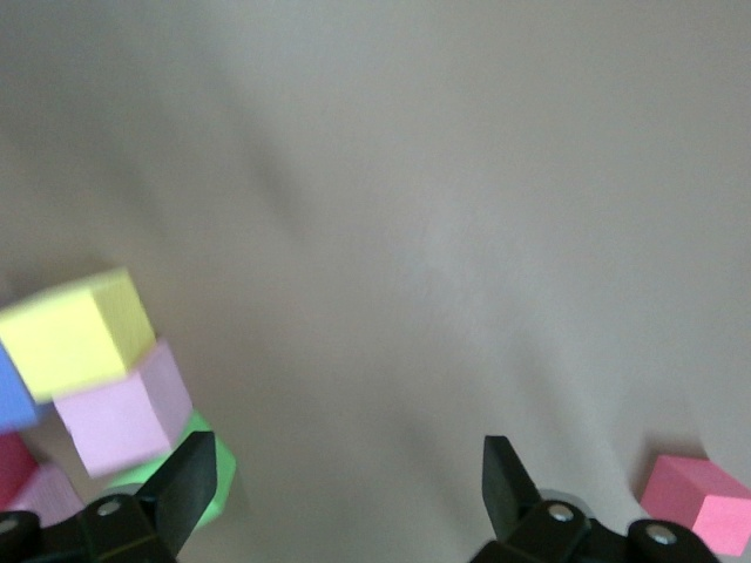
**Which side edge of the image is the purple block at (48, 495) close to, left or right?**
left

**On which side of the pink block at (129, 421), right or left as the camera sees it, should a brace go so it doesn't tip when the gripper pushes it sideways?**
left

**Pulling the pink block at (129, 421) toward the side edge of the photo it's closest to: left or right?**
left

